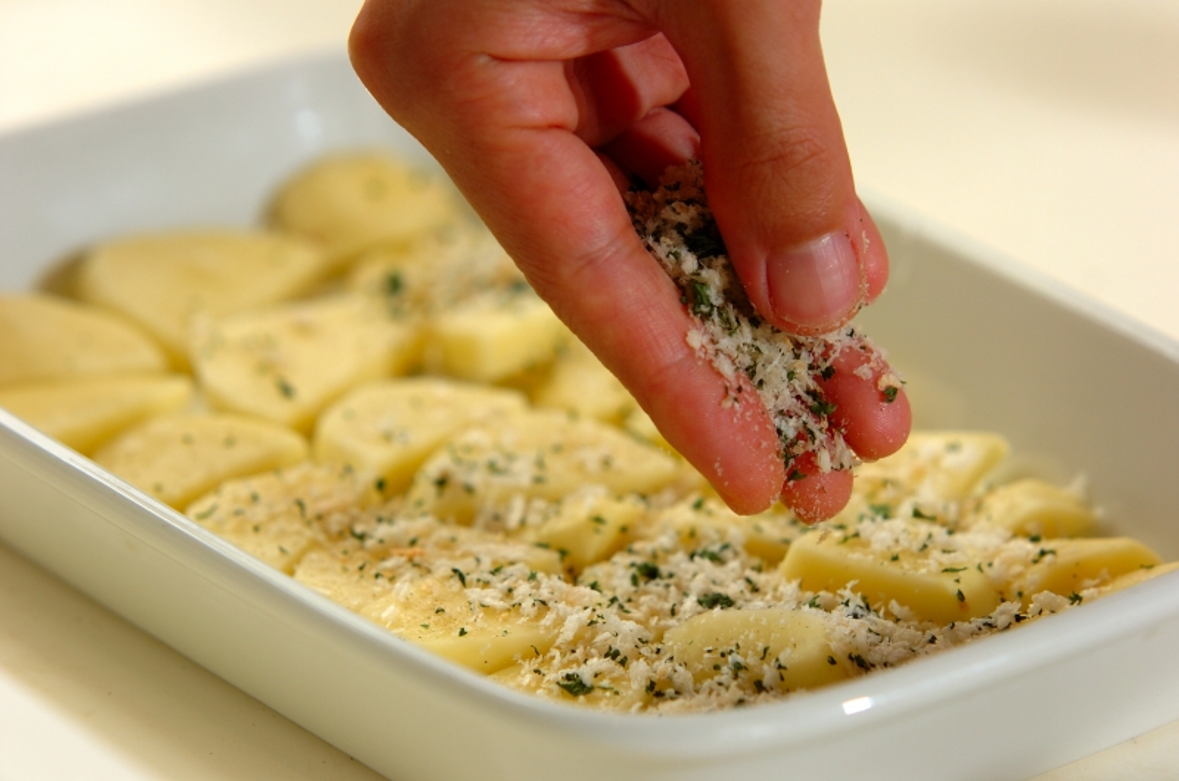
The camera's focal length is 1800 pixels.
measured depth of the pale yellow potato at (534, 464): 32.3 cm
